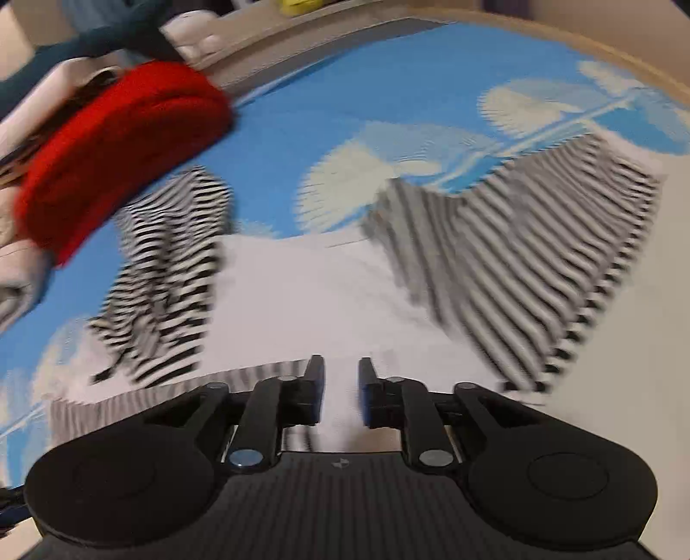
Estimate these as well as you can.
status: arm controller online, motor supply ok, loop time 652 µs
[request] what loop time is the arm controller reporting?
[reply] 652 µs
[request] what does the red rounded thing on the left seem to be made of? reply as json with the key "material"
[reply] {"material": "fabric"}
[request] Please give distance of the point at (x=205, y=341) from the spot at pixel (x=172, y=241). Answer in m. Digits only.
[reply] 0.188
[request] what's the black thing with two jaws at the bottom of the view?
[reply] a robot gripper
[request] So how much further back is the point at (x=443, y=78) than the spot at pixel (x=172, y=241), then in m? Digits only.
[reply] 0.083
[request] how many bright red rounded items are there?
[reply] just one
